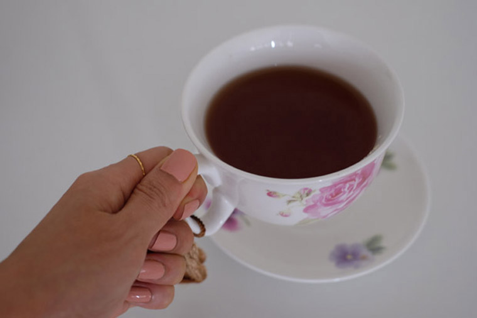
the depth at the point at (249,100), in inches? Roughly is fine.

It's roughly 13 in from the lens.

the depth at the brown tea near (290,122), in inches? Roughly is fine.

It's roughly 13 in from the lens.

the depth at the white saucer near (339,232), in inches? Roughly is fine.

It's roughly 13 in from the lens.

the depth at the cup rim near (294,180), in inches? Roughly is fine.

It's roughly 10 in from the lens.

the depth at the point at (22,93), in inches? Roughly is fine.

It's roughly 17 in from the lens.

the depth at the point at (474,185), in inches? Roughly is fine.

It's roughly 14 in from the lens.

